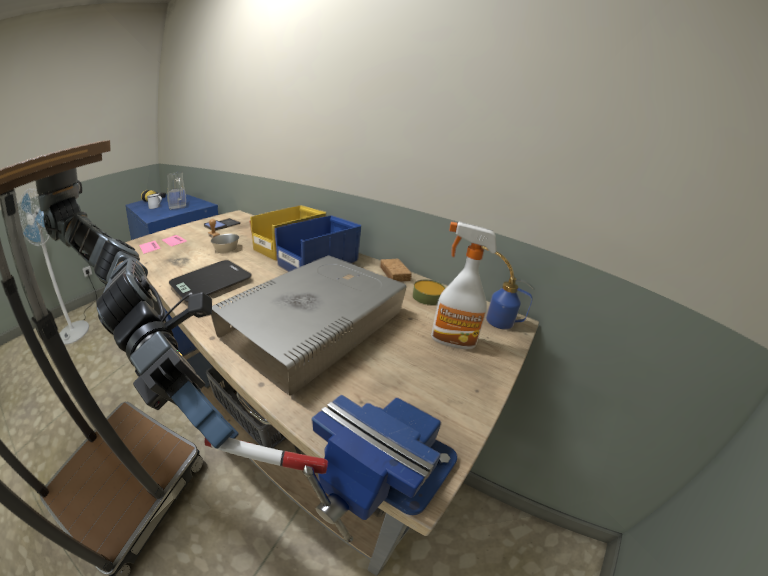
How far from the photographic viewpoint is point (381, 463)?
0.285 meters

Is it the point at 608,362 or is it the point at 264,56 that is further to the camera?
the point at 264,56

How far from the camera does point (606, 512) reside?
2.650ft

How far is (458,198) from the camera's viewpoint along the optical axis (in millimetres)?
827

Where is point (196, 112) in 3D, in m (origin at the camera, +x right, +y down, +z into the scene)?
(-1.206, -1.129, 1.528)

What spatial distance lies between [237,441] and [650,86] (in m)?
0.998

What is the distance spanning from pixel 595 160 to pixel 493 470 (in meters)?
1.181

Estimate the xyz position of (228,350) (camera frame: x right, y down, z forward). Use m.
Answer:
(-0.322, 0.129, 0.581)

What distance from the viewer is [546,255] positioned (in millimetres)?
734

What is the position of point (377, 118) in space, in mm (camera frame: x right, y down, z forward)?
(-20, -530, 877)

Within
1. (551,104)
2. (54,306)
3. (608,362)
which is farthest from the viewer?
(54,306)

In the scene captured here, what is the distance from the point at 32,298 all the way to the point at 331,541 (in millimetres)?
1252

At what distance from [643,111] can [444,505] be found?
0.876 m

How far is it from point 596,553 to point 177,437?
1959 mm

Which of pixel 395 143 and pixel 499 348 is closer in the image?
pixel 499 348

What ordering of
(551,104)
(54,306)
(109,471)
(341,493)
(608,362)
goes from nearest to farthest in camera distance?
(341,493)
(551,104)
(608,362)
(109,471)
(54,306)

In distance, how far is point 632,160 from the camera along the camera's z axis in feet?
1.701

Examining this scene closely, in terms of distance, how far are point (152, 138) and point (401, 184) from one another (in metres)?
2.648

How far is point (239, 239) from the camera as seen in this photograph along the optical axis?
3.708 ft

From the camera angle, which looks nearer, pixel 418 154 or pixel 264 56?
pixel 418 154

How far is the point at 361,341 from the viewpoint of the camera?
2.160 feet

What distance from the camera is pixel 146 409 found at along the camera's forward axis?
50.49 inches

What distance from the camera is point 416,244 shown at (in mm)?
961
